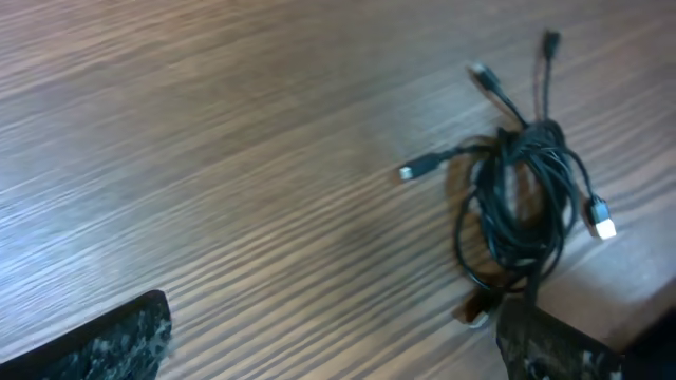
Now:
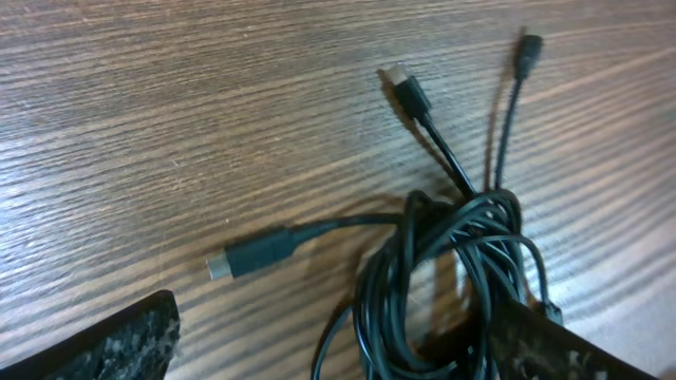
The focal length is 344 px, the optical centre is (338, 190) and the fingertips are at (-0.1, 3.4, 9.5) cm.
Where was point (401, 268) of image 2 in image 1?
[501, 162]
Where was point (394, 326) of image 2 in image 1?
[501, 200]
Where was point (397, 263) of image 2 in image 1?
[498, 160]
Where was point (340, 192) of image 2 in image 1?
[455, 135]
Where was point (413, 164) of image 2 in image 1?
[492, 117]
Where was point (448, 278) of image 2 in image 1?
[524, 183]
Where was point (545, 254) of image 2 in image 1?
[588, 167]
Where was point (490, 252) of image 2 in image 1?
[547, 160]
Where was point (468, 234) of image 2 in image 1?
[531, 149]
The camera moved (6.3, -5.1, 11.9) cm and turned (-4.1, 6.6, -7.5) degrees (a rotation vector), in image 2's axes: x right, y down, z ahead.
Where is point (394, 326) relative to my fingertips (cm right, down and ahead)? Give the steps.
In image 1: (501, 200)
Lens distortion: small
Corrected for the turn = (501, 200) rotated by (4.1, -6.6, 7.5) degrees = (454, 193)
Parallax in y = 193 − 326 = -133 px
Pixels from centre = 193 − 190 = 3 px
Depth = (focal length × move down − pixels from centre × move ahead) / parallax = (344 × (-5.1) − 3 × 11.9) / (-133) = (-1754.4 − 35.7) / (-133) = -1790.1 / (-133) = 13.5 cm
Right of the camera = (x − centre x) × depth / focal length = (394 − 338) × 13.5 / 344 = 2.2 cm
Down from the camera = (y − centre y) × depth / focal length = (326 − 190) × 13.5 / 344 = 5.3 cm
Offset = (right, down, depth) − fingertips = (2.2, 5.3, 13.5) − (-0.1, 3.4, 9.5) = (2.3, 1.9, 4.0) cm
Would the fingertips close on that exact spot? no
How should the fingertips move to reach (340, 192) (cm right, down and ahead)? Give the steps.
In image 1: (455, 135)
Lens distortion: small
Corrected for the turn = (455, 135) rotated by (4.1, -6.6, 7.5) degrees = (421, 125)
Parallax in x = 421 − 340 = 81 px
Pixels from centre = 421 − 338 = 83 px
Depth = (focal length × move right − pixels from centre × move ahead) / parallax = (344 × 6.3 − 83 × 11.9) / 81 = (2167.2 − 987.7) / 81 = 1179.5 / 81 = 14.6 cm
Right of the camera = (x − centre x) × depth / focal length = (340 − 338) × 14.6 / 344 = 0.1 cm
Down from the camera = (y − centre y) × depth / focal length = (192 − 190) × 14.6 / 344 = 0.1 cm
Offset = (right, down, depth) − fingertips = (0.1, 0.1, 14.6) − (-0.1, 3.4, 9.5) = (0.2, -3.3, 5.1) cm
Would the fingertips close on that exact spot? no
